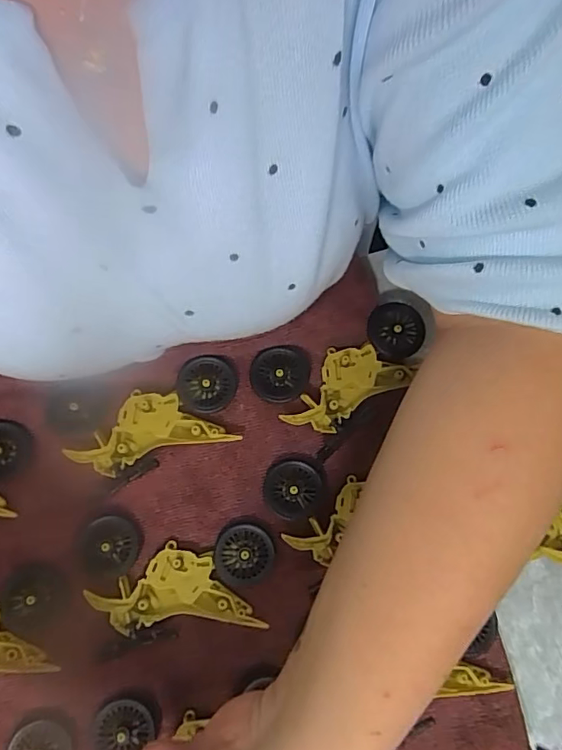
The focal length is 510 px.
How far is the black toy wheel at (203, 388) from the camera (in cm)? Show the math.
Endpoints: (176, 384), (238, 384)
Actual span ≈ 4.1 cm
Apparent span = 238 - 176 = 62 px
Distance = focal length · actual span / apparent span = 510 · 4.1 / 62 = 33.7 cm
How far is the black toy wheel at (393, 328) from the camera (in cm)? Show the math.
Endpoints: (396, 301), (396, 362)
Actual span ≈ 4.1 cm
Apparent span = 362 - 301 = 61 px
Distance = focal length · actual span / apparent span = 510 · 4.1 / 61 = 34.3 cm
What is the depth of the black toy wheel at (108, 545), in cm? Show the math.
Endpoints: (111, 514), (111, 575)
Actual span ≈ 3.8 cm
Apparent span = 575 - 514 = 61 px
Distance = focal length · actual span / apparent span = 510 · 3.8 / 61 = 31.8 cm
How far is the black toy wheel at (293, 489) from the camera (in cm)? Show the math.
Endpoints: (292, 458), (292, 520)
Actual span ≈ 3.9 cm
Apparent span = 520 - 458 = 62 px
Distance = focal length · actual span / apparent span = 510 · 3.9 / 62 = 32.1 cm
